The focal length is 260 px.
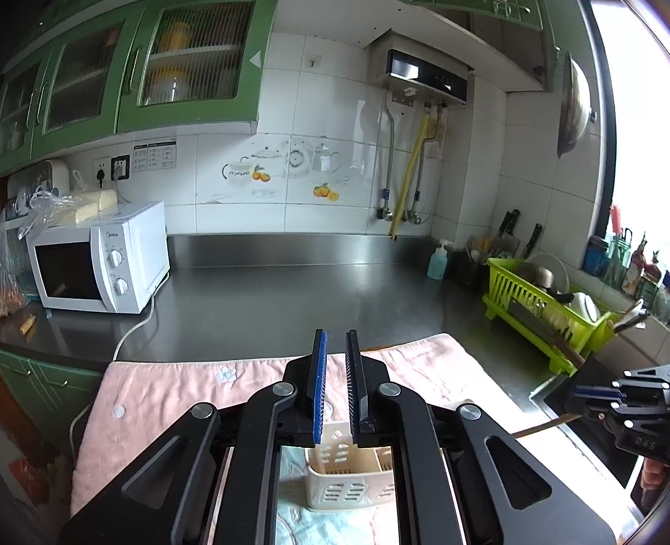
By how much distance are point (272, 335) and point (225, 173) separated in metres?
0.58

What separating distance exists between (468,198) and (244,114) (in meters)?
0.88

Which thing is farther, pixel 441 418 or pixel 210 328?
pixel 210 328

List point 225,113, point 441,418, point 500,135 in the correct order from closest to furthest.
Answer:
point 441,418, point 225,113, point 500,135

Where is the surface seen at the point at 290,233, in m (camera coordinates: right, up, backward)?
(-0.164, 0.143, -0.944)

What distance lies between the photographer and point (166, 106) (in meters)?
0.41

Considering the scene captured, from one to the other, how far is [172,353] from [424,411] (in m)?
0.55

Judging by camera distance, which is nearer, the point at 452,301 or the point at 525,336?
the point at 525,336

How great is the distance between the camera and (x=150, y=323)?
0.53 meters

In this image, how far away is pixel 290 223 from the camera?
94.6cm

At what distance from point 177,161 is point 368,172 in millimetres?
704

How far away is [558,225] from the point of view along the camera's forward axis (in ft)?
2.30

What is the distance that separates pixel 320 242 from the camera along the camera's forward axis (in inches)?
38.93

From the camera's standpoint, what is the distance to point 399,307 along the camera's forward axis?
0.77 meters

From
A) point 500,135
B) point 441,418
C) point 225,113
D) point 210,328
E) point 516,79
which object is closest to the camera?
point 441,418

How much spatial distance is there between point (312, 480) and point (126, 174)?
102.0 centimetres

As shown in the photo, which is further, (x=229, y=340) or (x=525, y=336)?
(x=525, y=336)

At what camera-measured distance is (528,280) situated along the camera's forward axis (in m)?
0.64

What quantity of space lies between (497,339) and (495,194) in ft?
2.23

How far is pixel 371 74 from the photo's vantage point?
2.470ft

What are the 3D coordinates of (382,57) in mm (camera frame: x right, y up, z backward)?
(159, 722, -655)

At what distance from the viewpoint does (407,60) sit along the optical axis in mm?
624

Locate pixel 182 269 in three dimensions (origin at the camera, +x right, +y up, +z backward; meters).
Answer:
(-0.548, 0.010, -0.833)
